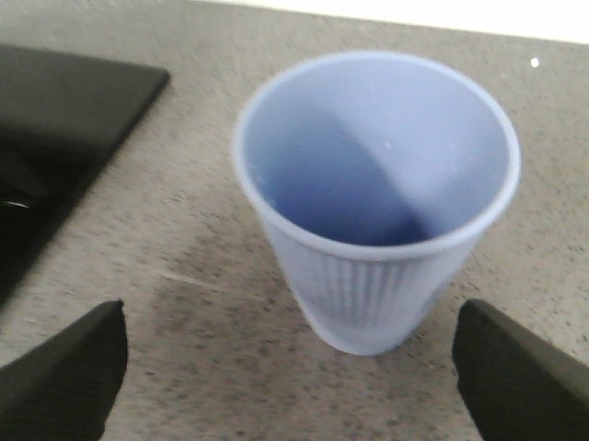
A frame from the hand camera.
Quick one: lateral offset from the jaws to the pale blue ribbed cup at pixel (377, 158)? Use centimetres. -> right: 3.0
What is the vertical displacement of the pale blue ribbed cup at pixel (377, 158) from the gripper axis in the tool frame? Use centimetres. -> up: 2.7
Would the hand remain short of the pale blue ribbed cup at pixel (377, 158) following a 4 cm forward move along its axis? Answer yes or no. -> Yes
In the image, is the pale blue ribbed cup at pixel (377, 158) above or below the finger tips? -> Above
